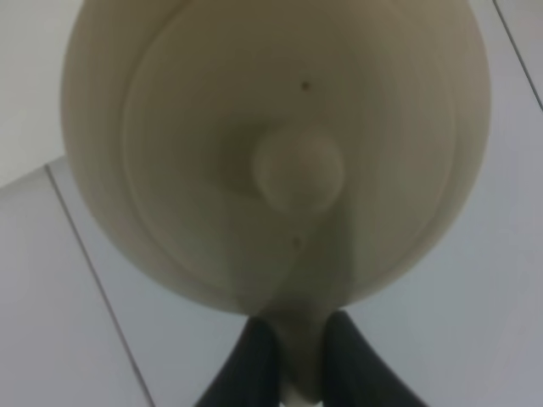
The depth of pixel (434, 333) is 43.9 cm.
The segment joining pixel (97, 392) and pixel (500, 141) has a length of 39.6 cm.
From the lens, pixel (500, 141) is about 42.3 cm away.
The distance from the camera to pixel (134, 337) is 44.4 cm.
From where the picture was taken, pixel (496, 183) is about 42.7 cm away.
